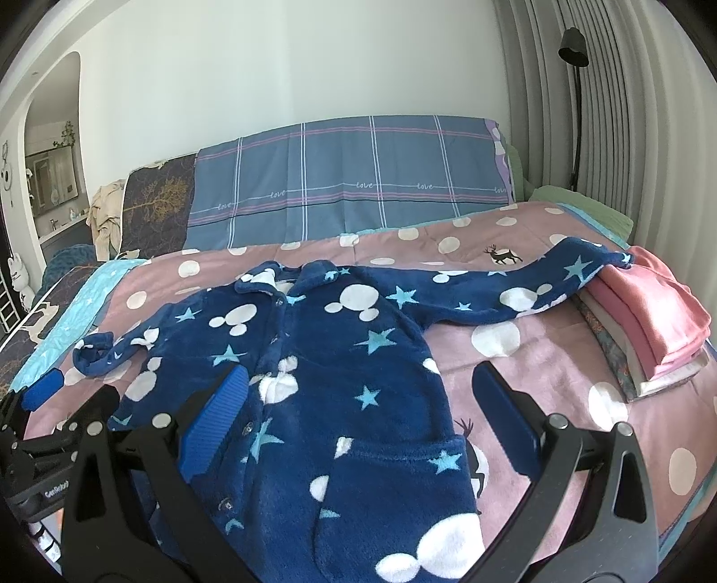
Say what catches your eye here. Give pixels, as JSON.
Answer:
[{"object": "floor lamp", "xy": [573, 49]}]

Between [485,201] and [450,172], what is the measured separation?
0.196m

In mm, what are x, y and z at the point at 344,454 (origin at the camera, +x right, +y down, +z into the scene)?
(-12, 149, 208)

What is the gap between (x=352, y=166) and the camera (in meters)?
1.061

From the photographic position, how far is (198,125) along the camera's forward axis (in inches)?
42.57

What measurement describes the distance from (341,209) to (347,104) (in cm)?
60.5

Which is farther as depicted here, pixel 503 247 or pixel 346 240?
pixel 346 240

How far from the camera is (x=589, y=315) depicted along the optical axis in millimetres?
291

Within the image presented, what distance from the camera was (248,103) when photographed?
1.083m

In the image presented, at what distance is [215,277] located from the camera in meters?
0.733

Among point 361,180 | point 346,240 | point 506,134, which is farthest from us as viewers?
point 506,134

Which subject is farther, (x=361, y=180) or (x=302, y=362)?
(x=361, y=180)

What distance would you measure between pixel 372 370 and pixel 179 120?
1580 millimetres

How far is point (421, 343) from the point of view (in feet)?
1.077

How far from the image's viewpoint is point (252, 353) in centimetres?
34.7

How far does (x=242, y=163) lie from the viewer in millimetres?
1072

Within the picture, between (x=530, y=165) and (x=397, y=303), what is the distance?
4.479ft

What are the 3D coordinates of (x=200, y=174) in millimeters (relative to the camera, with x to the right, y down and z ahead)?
(-750, -523, 1069)
